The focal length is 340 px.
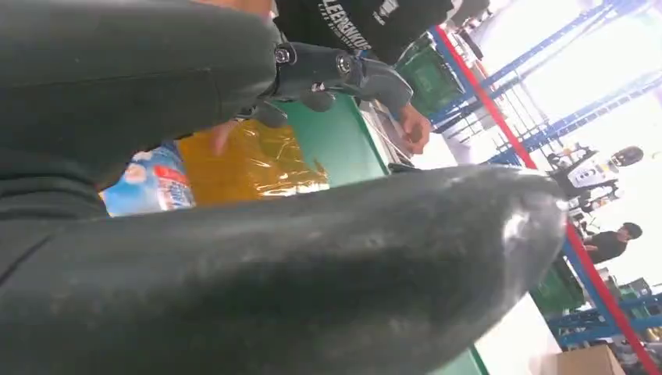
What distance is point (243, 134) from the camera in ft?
1.162

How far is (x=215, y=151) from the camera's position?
1.018 ft

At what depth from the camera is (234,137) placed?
34.0cm

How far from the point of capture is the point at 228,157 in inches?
12.58

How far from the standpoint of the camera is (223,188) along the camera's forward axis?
299 mm
